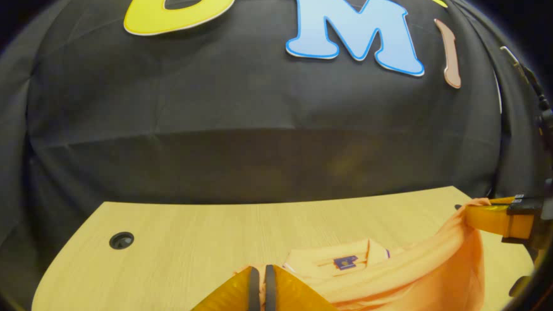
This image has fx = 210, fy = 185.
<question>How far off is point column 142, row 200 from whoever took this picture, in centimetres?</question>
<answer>43.4 cm</answer>
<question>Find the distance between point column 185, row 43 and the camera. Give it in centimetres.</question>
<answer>35.3 cm</answer>
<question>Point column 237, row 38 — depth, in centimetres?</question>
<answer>36.6 cm</answer>
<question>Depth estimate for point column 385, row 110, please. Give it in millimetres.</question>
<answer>445 mm</answer>
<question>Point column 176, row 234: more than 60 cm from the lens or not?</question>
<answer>Nope</answer>
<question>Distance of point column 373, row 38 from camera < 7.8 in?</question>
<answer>Nope</answer>
